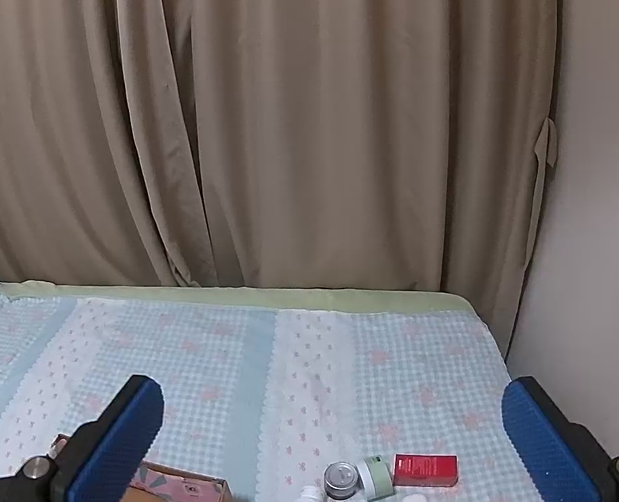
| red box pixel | (424,469) |
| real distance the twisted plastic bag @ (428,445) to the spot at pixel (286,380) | can't see any twisted plastic bag |
